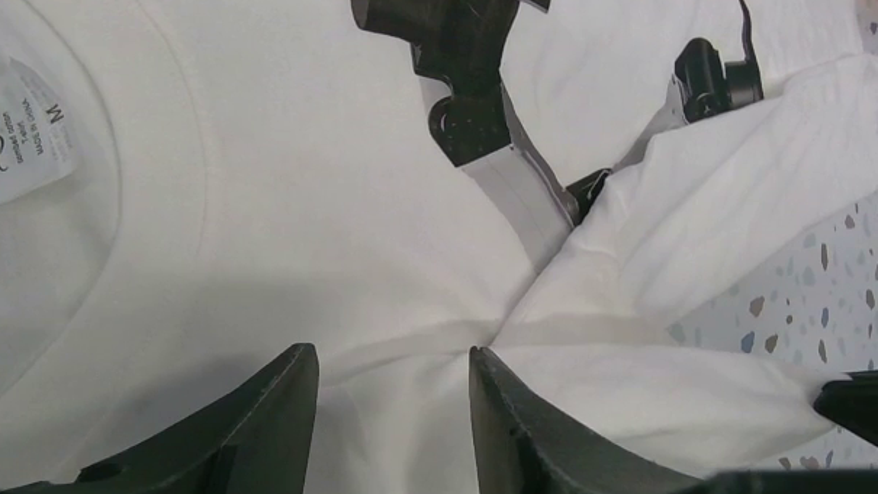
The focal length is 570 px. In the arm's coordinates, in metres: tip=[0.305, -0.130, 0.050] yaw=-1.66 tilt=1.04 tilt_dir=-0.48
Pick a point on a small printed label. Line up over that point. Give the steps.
Small printed label: pixel (12, 140)
Where the gripper would land: (322, 348)
Offset right in the picture ≈ -0.086 m
Offset up in the picture ≈ 0.053 m
Picture right, in the arm's axes = (cos(yaw), sin(yaw)) = (cos(-1.66), sin(-1.66)) = (-0.089, -0.996)
Picture up, in the arm's axes = (-sin(yaw), cos(yaw)) = (0.996, -0.089)
Move = offset right · picture right + offset up · picture up = -0.086 · (-0.089, -0.996) + 0.053 · (0.996, -0.089) = (0.060, 0.081) m
New position = tip + move = (0.305, -0.130) + (0.060, 0.081) = (0.365, -0.049) m
Distance to move = √(0.060² + 0.081²) = 0.101 m
Lined up before moving (within 0.02 m)? 0.101 ≥ 0.02, so no
